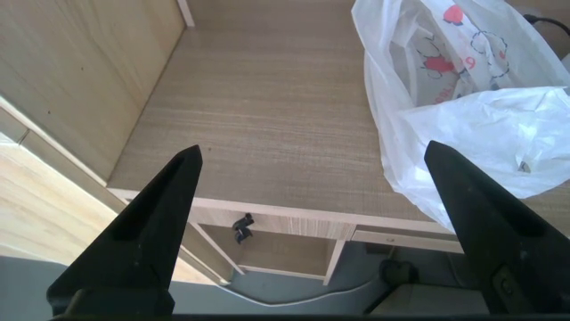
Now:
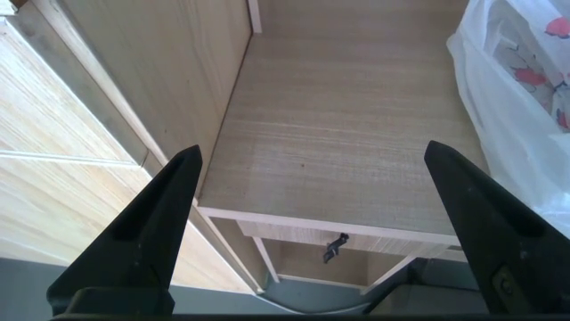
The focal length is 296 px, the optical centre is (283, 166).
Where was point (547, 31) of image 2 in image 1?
[445, 19]
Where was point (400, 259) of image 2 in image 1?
[333, 243]
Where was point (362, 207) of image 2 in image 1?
[258, 186]
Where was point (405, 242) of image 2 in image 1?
[315, 222]
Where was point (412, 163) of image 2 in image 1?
[313, 146]
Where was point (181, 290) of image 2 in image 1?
hidden
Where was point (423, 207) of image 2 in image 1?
[315, 186]
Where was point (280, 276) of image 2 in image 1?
[242, 268]
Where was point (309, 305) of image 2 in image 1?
[273, 296]
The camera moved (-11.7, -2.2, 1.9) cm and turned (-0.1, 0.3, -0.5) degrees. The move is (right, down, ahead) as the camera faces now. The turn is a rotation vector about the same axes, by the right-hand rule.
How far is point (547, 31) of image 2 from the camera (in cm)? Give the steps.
Same point in image 1: (445, 19)
Lens distortion: small
Without the rotation = (445, 19) rotated by (0.1, -0.3, 0.5) degrees = (444, 20)
Disparity in x = 444 - 547 = -103 px
Pixels from centre = 444 - 283 = 161 px
Depth = (focal length · move right - pixels from centre · move ahead) / disparity = (296 · (-11.7) - 161 · 1.9) / (-103) = (-3463.2 - 305.9) / (-103) = -3769.1 / (-103) = 36.6 cm
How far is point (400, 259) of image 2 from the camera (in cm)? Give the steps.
Same point in image 1: (333, 243)
Lens distortion: small
Without the rotation = (333, 243) rotated by (0.1, -0.3, 0.5) degrees = (331, 243)
Disparity in x = 331 - 400 = -69 px
Pixels from centre = 331 - 283 = 48 px
Depth = (focal length · move right - pixels from centre · move ahead) / disparity = (296 · (-11.7) - 48 · 1.9) / (-69) = (-3463.2 - 91.2) / (-69) = -3554.4 / (-69) = 51.5 cm
